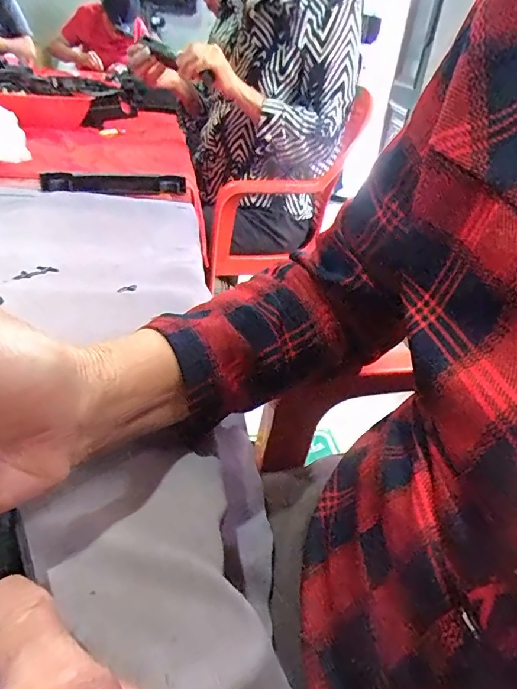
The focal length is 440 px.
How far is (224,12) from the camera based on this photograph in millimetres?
934

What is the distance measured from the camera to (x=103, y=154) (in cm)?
81.0

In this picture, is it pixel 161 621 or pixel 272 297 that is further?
pixel 272 297

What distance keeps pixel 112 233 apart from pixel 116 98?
1289 mm

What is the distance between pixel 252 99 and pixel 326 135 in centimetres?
17.5

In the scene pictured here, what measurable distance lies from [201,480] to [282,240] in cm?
85.0

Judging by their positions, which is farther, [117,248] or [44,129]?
[44,129]

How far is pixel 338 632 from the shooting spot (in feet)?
0.773

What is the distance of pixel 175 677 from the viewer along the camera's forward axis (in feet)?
0.513

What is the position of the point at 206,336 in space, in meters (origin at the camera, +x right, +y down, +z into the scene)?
(-0.028, -0.004, 0.234)

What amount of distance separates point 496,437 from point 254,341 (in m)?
0.137

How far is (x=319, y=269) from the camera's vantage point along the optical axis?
291 mm

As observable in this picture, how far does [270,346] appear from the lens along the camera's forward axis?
26.4cm

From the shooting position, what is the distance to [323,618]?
0.822ft

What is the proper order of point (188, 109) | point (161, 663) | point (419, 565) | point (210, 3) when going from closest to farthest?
point (161, 663) < point (419, 565) < point (188, 109) < point (210, 3)

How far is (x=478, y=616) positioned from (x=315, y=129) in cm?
88.4

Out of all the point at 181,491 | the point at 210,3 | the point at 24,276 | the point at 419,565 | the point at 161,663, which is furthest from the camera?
the point at 210,3

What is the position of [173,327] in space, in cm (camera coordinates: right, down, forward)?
(-4.4, -0.9, 22.5)

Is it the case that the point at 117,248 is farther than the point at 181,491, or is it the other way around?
the point at 117,248

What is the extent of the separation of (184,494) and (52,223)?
38.9 cm

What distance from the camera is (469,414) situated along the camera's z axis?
174mm

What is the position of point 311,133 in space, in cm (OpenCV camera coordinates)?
(10.6, -42.3, 87.3)

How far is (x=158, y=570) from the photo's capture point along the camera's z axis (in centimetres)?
18.9
